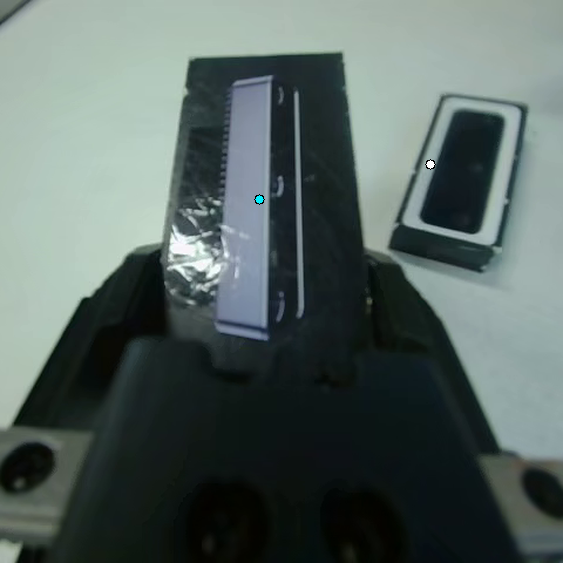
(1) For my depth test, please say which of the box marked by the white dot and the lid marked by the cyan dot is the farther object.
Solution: box
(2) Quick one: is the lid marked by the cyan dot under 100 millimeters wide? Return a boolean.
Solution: True
